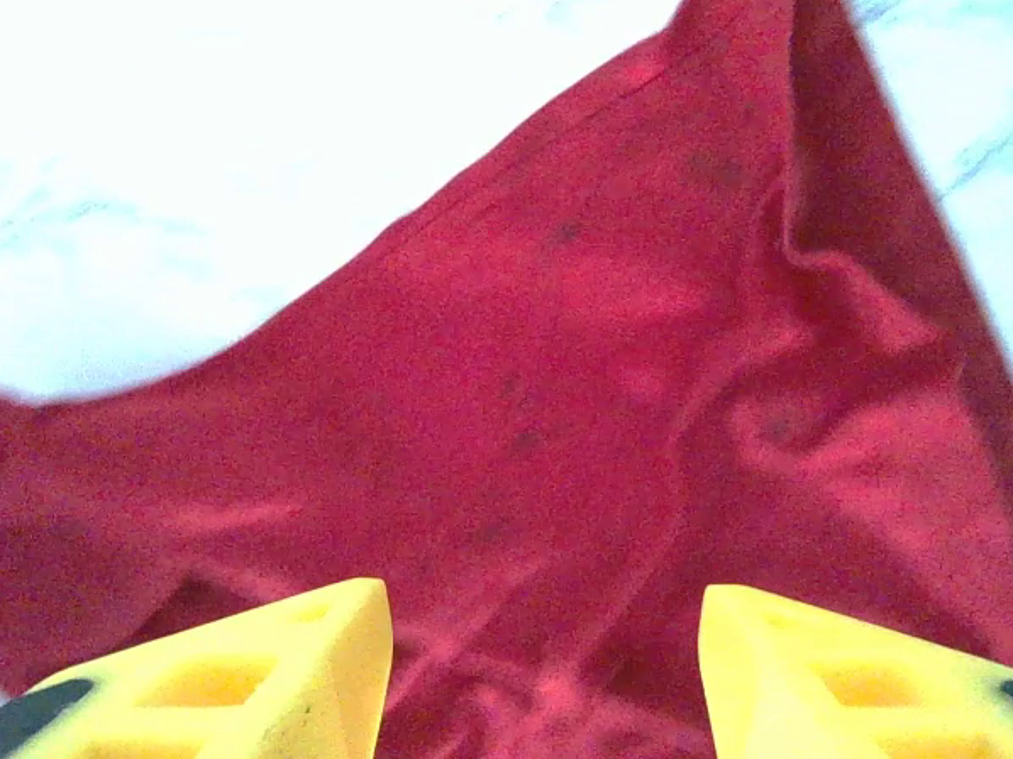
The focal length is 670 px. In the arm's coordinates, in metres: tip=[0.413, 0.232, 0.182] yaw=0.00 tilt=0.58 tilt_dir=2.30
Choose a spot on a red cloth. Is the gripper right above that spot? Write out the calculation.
Red cloth: pixel (675, 351)
Spot straight below the gripper: (724, 455)
Offset right in the picture ≈ -0.017 m
Offset up in the picture ≈ 0.037 m
Picture right, in the arm's axes = (cos(yaw), sin(yaw)) = (cos(0.00), sin(0.00)) = (1.000, 0.000)
Picture up, in the arm's axes = (-sin(yaw), cos(yaw)) = (0.000, 1.000)
Move = offset right × picture right + offset up × picture up = -0.017 × (1.000, 0.000) + 0.037 × (0.000, 1.000) = (-0.017, 0.037) m
Goal = tip + move = (0.413, 0.232) + (-0.017, 0.037) = (0.396, 0.269) m
Length of the move = √((-0.017)² + 0.037²) = 0.041 m
Lined up (within 0.02 m)? 0.041 ≥ 0.02, so no
